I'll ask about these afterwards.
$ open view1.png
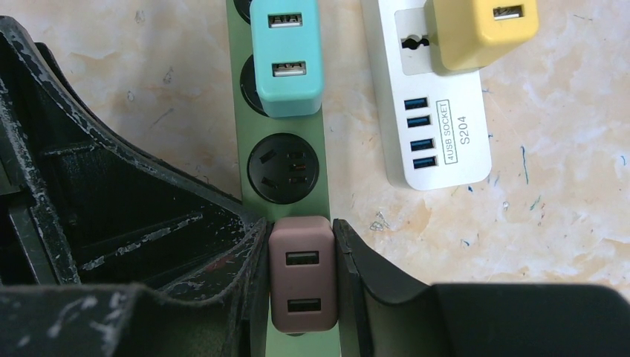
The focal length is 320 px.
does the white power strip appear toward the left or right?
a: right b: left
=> a
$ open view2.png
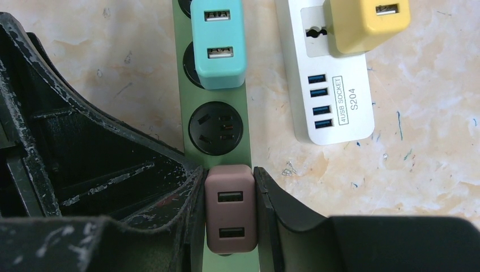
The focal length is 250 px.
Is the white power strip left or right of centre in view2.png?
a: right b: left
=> a
